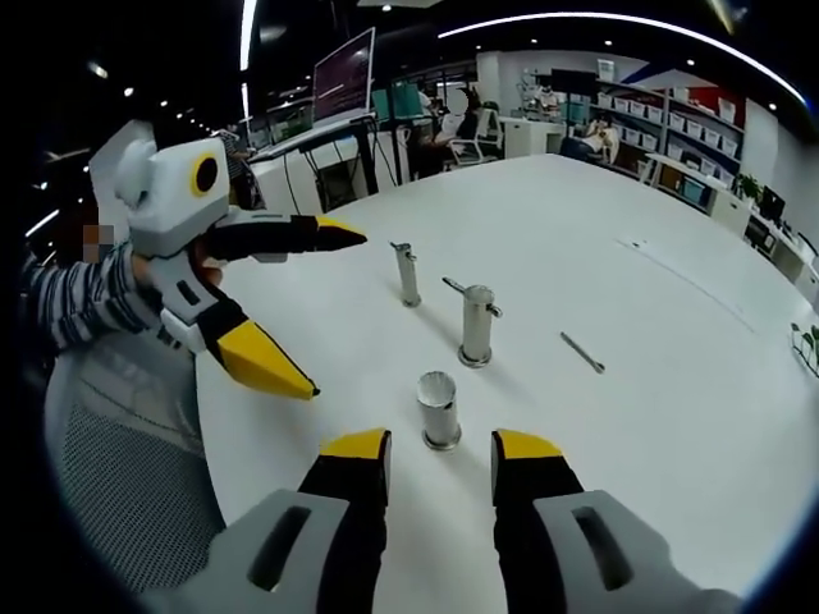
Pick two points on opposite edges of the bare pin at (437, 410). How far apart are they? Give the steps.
Real size ~ 1.6 cm
Endpoints: (423, 412), (456, 408)
Size in pixels = sqrt((456 - 423)**2 + (412 - 408)**2) = 33 px
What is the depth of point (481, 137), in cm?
286.0
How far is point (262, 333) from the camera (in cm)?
10.6
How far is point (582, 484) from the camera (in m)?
0.12
